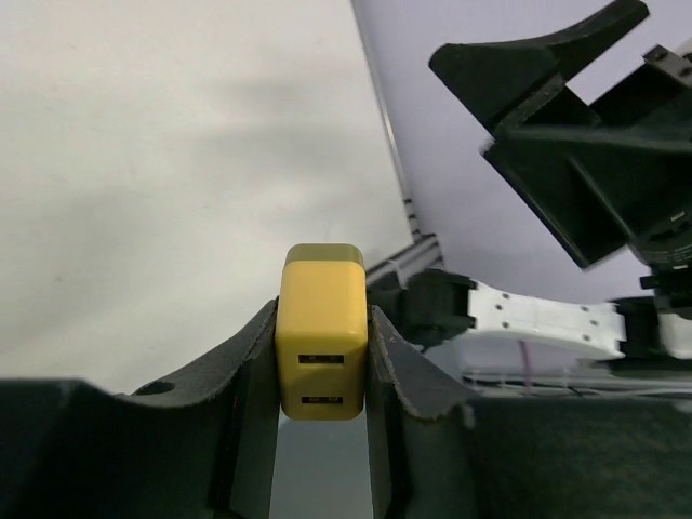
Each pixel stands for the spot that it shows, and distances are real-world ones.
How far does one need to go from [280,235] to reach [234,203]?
7.1 cm

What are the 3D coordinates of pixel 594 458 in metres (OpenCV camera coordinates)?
(0.019, 0.015, 0.032)

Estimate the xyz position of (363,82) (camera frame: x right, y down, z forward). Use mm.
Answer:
(32, -294, 691)

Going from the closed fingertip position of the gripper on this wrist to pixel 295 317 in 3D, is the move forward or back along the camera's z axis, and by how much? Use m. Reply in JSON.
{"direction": "back", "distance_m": 0.033}

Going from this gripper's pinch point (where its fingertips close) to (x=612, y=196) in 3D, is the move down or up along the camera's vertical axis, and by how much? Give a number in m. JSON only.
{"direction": "up", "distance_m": 0.047}

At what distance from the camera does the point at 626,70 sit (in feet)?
1.900

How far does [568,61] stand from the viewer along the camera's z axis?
0.795ft

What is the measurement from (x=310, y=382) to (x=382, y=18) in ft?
2.585

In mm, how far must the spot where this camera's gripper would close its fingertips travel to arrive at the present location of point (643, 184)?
148

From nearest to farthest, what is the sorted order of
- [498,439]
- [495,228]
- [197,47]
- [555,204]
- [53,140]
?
[498,439]
[555,204]
[53,140]
[197,47]
[495,228]

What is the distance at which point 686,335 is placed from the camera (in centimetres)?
42.0

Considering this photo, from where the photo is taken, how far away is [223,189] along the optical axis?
0.433m

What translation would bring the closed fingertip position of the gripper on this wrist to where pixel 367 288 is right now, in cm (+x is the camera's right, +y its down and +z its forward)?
(3.8, 1.9, 45.0)

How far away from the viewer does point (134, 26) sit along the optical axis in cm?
37.7

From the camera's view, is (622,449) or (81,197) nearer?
(622,449)

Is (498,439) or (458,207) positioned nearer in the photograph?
(498,439)

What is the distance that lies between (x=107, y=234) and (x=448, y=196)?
593 millimetres

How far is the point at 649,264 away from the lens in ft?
0.938

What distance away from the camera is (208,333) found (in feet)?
1.306

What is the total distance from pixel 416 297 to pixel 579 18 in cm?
46.7

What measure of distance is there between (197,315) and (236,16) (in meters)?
0.341

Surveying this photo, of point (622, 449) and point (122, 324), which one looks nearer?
point (622, 449)

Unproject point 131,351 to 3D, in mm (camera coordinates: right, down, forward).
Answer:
(-171, 72, 338)

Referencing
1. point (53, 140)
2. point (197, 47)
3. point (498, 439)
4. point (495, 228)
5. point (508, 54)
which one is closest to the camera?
point (498, 439)

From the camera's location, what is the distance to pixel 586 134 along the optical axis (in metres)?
0.169

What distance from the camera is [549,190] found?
182 millimetres

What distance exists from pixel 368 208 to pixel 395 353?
56.3 cm
